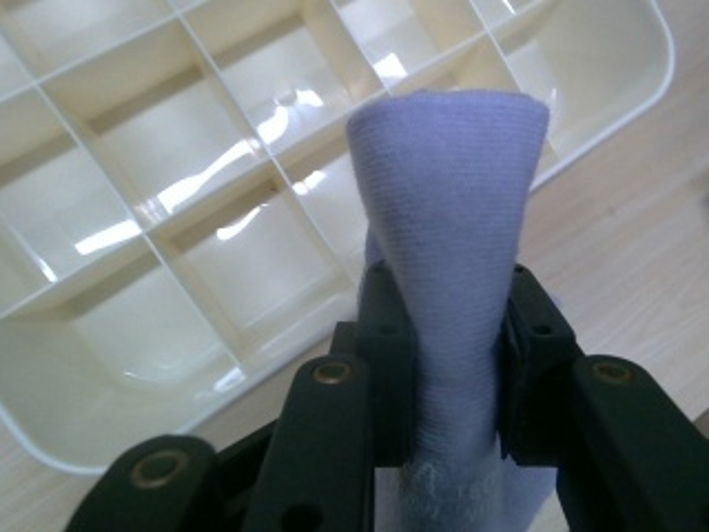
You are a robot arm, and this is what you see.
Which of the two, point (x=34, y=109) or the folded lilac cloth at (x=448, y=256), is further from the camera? point (x=34, y=109)
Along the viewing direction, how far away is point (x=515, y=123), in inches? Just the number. 2.8
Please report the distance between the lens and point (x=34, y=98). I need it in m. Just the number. 0.187
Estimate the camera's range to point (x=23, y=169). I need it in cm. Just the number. 22.3
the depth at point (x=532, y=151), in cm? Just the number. 7.6
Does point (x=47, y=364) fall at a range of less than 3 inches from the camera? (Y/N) N
